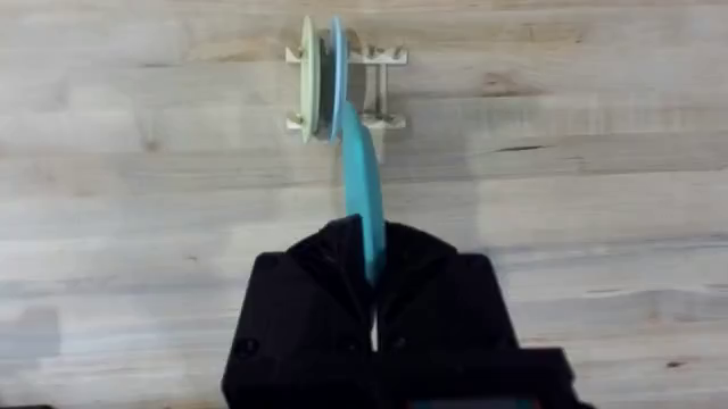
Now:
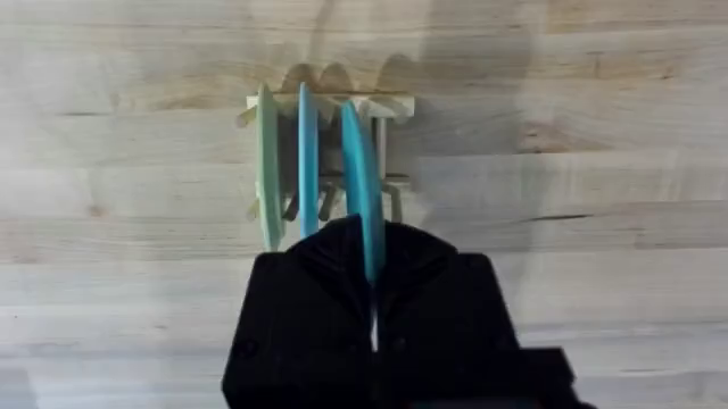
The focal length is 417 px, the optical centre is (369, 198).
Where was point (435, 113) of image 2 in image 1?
[420, 65]
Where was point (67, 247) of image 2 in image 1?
[122, 179]
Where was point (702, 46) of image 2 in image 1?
[598, 20]
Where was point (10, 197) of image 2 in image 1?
[83, 134]
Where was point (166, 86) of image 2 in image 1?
[224, 45]
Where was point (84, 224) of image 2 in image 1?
[140, 158]
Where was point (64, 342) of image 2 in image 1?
[100, 276]
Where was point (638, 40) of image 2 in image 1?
[556, 16]
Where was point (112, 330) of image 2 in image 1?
[146, 261]
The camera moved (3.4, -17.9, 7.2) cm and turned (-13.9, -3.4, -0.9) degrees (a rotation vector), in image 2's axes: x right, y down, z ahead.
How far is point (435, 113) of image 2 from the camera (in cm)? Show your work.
Same point in image 1: (420, 65)
Lens distortion: small
With the camera's turn undone = (420, 65) rotated by (13.9, 3.4, 0.9) degrees = (456, -59)
Disparity in y = -59 − 113 = -172 px
Pixels from centre = -59 − 198 = -257 px
Depth = (focal length × move down − pixels from centre × move ahead) / disparity = (417 × (-17.9) − (-257) × 7.2) / (-172) = (-7464.3 − (-1850.4)) / (-172) = -5613.9 / (-172) = 32.6 cm
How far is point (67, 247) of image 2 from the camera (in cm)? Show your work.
Same point in image 1: (122, 179)
Lens distortion: small
With the camera's turn undone = (122, 179) rotated by (13.9, 3.4, 0.9) degrees = (146, 73)
Disparity in y = 73 − 247 = -174 px
Pixels from centre = 73 − 198 = -125 px
Depth = (focal length × move down − pixels from centre × move ahead) / disparity = (417 × (-17.9) − (-125) × 7.2) / (-174) = (-7464.3 − (-900)) / (-174) = -6564.3 / (-174) = 37.7 cm
